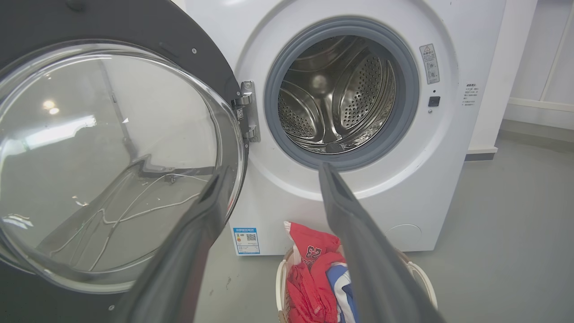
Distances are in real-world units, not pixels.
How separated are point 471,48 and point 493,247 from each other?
64.9 centimetres

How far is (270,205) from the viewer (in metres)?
0.60

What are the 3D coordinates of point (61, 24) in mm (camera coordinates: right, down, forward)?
(-227, -134, 209)

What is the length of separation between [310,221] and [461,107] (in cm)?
45.2

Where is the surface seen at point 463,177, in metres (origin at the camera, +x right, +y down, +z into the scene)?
(0.848, 0.103, 1.012)

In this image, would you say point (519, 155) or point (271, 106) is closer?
point (271, 106)

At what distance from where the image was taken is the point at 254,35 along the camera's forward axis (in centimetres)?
43.7

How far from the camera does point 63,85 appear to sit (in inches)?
8.32

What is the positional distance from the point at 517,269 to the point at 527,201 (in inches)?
16.55

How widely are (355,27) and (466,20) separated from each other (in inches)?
8.14

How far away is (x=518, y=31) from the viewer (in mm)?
888

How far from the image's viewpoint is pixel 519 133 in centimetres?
130.4

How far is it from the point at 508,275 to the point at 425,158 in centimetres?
45.7

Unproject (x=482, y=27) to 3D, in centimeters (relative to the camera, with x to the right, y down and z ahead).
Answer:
(37.9, -24.6, 39.6)

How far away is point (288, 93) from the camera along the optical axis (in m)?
0.84

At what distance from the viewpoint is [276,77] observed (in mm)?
477

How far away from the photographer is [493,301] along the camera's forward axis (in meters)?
0.53

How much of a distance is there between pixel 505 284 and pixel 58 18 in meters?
1.04

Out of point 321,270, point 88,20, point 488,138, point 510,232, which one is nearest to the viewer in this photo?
point 88,20

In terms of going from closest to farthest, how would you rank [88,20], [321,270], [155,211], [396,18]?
[88,20] < [155,211] < [396,18] < [321,270]

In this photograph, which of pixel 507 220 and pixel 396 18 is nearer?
pixel 396 18

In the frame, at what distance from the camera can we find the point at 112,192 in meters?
0.28

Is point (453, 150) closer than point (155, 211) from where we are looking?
No
